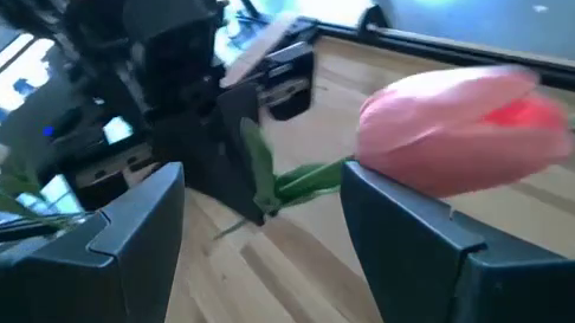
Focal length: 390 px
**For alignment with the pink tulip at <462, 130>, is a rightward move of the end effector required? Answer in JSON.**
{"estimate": true}

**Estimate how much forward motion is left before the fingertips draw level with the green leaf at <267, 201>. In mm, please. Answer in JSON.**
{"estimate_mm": 67}

